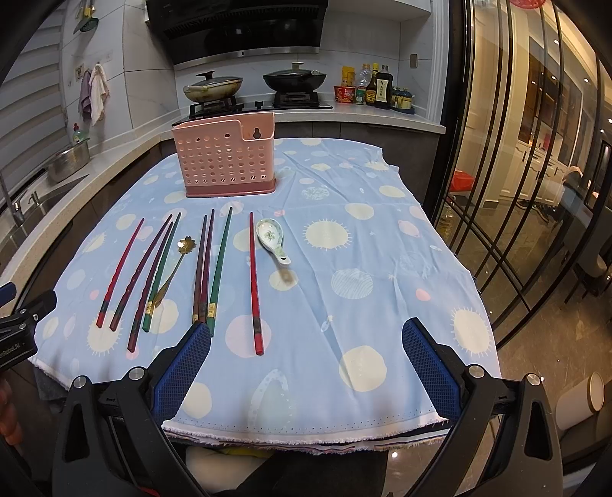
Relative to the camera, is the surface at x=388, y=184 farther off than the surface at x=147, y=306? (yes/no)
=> Yes
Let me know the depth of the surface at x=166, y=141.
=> 821mm
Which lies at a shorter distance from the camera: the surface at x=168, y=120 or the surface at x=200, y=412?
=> The surface at x=200, y=412
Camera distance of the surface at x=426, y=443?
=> 152mm
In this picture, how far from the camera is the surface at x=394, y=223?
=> 366mm
